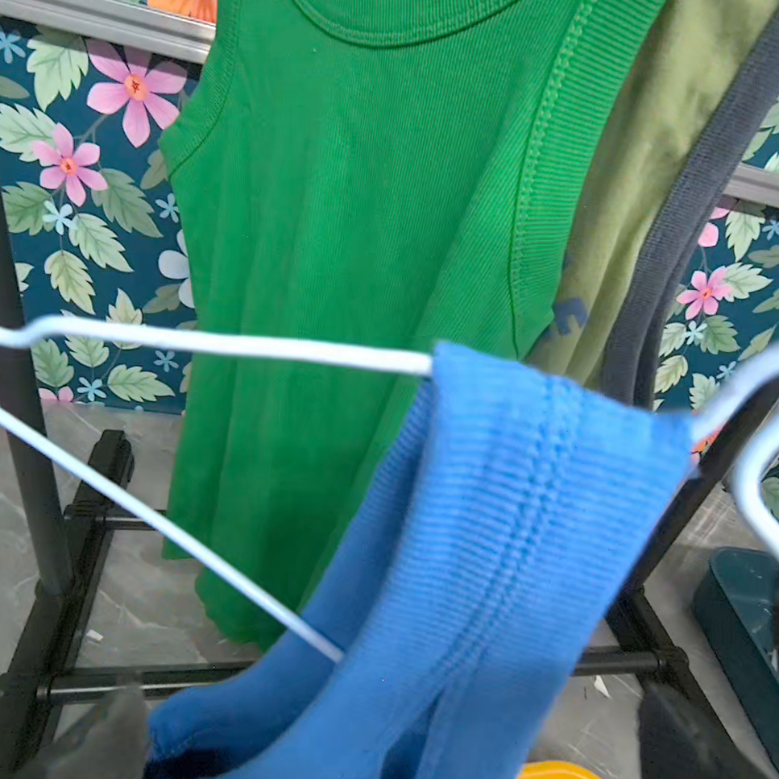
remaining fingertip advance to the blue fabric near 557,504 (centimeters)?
About 1.5 centimeters, forward only.
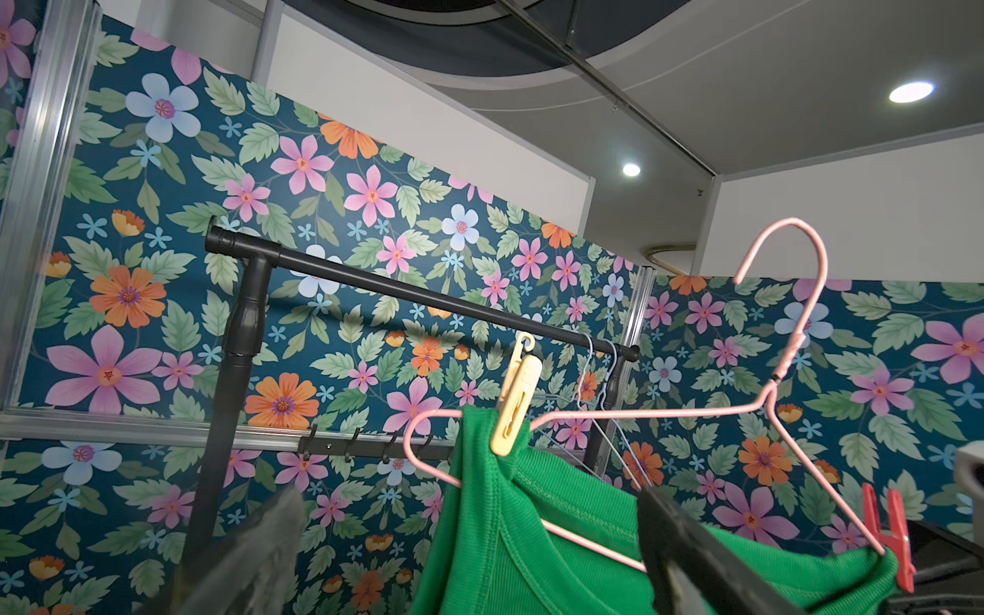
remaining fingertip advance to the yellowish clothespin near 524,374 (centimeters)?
About 12.7 centimeters, forward only.
